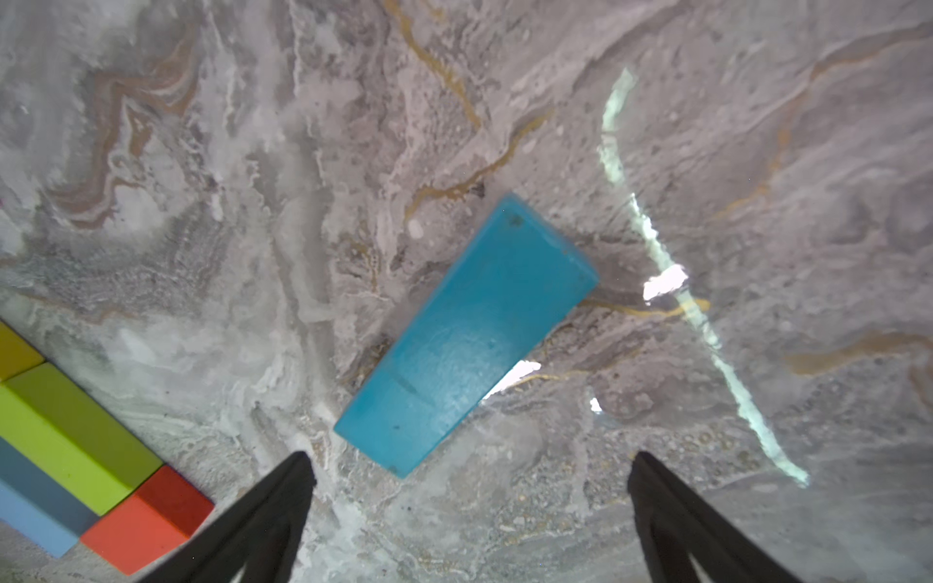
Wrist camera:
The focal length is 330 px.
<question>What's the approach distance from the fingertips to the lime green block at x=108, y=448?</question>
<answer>31 mm</answer>
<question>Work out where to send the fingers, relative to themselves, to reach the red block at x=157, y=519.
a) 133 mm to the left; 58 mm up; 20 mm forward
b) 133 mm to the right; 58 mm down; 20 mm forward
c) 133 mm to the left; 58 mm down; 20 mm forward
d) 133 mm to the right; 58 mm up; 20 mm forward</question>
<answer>c</answer>
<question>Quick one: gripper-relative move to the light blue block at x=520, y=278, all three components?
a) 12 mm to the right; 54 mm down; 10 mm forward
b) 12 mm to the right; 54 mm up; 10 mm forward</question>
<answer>b</answer>
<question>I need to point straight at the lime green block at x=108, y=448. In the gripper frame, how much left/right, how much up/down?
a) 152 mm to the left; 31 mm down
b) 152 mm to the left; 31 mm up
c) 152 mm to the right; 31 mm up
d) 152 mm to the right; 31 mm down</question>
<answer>a</answer>
